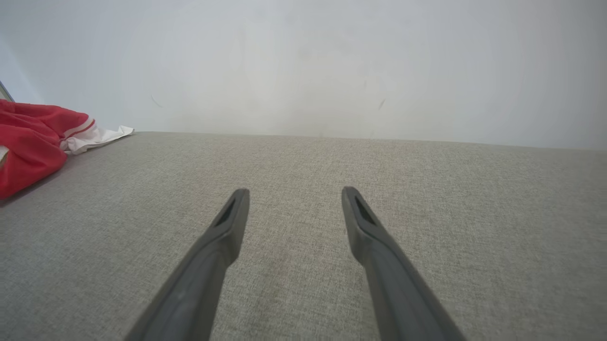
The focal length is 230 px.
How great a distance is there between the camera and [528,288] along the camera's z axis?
114 mm

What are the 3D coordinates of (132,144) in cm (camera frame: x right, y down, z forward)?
(-28.3, -7.4, 38.1)

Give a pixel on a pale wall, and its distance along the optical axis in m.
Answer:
[304, 61], 0.417 m

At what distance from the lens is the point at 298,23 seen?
390 mm

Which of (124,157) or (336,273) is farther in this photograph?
(124,157)

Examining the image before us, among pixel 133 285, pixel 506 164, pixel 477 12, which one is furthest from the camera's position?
pixel 477 12

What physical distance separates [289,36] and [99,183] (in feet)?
1.196

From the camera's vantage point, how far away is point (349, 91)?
41.7 centimetres

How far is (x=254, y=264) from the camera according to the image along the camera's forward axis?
149mm

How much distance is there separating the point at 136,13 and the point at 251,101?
31.1 cm

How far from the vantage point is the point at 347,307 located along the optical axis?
120 mm

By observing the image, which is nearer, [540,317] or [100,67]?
[540,317]

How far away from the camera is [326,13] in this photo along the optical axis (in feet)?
1.209

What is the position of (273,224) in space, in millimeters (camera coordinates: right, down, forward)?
(-23, 27, 177)

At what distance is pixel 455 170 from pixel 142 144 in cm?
43.9

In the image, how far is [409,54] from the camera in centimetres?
35.9

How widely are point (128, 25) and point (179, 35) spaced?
5.70 inches

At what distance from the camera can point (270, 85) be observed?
0.460 meters

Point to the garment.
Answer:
(33, 141)
